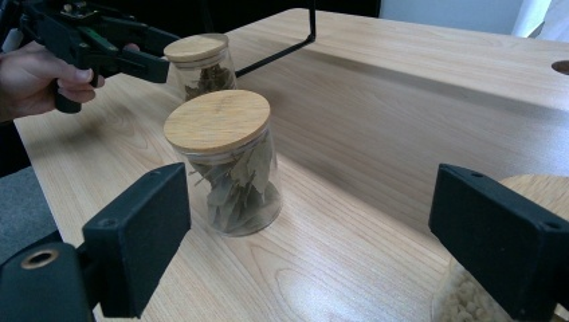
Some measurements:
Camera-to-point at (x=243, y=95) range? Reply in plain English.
Estimated at 7.9 inches.
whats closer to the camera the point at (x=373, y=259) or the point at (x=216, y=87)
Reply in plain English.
I'd say the point at (x=373, y=259).
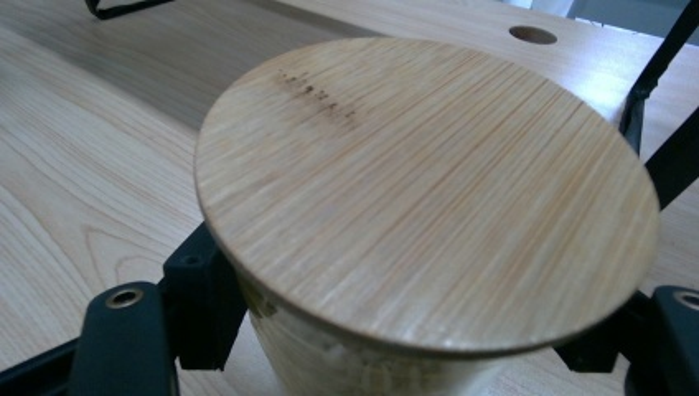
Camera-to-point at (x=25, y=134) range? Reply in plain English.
Estimated at 8.7 inches.
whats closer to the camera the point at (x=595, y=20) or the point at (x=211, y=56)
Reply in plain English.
I'd say the point at (x=211, y=56).
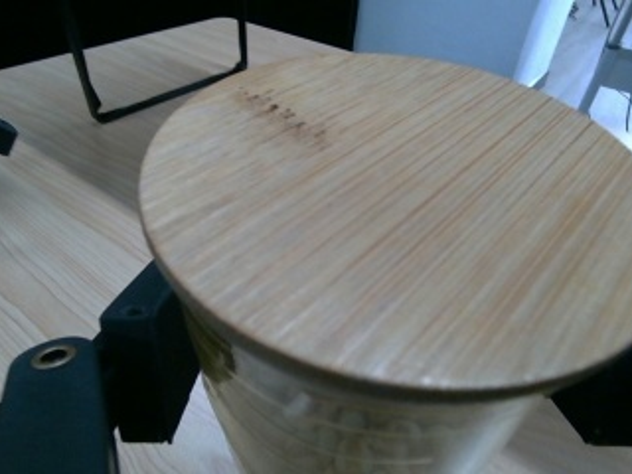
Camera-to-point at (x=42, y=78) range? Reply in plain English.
Estimated at 19.1 inches.
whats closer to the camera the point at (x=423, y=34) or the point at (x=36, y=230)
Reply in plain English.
I'd say the point at (x=36, y=230).
